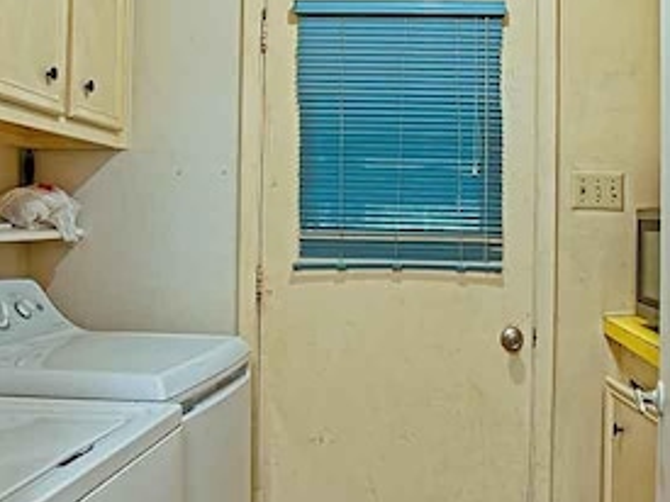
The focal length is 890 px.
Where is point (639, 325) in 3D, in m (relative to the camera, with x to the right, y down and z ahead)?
(0.81, 0.20, 2.32)

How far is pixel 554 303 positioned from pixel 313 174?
0.80 m

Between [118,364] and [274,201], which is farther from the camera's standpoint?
[274,201]

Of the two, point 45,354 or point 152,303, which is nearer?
point 45,354

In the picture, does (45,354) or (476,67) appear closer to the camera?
(45,354)

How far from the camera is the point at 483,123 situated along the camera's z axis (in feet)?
8.40

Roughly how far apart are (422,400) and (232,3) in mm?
1272

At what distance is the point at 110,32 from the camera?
2.42 metres

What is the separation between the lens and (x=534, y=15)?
8.40 feet

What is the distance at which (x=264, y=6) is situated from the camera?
8.62 feet

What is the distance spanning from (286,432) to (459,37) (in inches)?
49.7

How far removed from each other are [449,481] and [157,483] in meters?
1.21

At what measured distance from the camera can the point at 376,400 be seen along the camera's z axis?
2.64 m

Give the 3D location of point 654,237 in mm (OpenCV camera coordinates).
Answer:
(845, -35, 2313)

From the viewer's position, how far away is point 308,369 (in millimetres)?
2645

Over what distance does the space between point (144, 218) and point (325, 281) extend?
1.80ft

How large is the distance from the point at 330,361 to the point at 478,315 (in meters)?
0.46

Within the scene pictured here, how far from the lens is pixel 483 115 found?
2.56 m

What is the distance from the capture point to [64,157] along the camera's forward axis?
2.63 m

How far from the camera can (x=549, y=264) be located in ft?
8.38

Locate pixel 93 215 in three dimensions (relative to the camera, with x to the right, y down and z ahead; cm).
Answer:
(-69, -10, 260)
